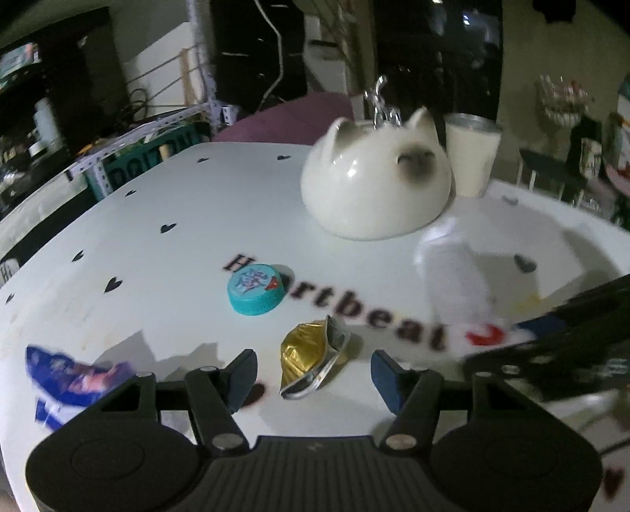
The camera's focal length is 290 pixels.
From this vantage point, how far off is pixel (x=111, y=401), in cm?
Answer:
Pixel (x=111, y=401) sits about 7.0 centimeters away.
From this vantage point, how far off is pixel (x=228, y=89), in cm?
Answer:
Pixel (x=228, y=89) sits about 72.0 centimeters away.
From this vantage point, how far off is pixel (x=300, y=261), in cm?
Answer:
Pixel (x=300, y=261) sits about 27.9 centimeters away.
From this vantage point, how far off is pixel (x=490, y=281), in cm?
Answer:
Pixel (x=490, y=281) sits about 23.4 centimeters away.
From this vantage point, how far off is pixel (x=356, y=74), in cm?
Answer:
Pixel (x=356, y=74) sits about 186.2 centimeters away.
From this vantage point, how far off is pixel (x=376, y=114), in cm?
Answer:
Pixel (x=376, y=114) sits about 24.8 centimeters away.
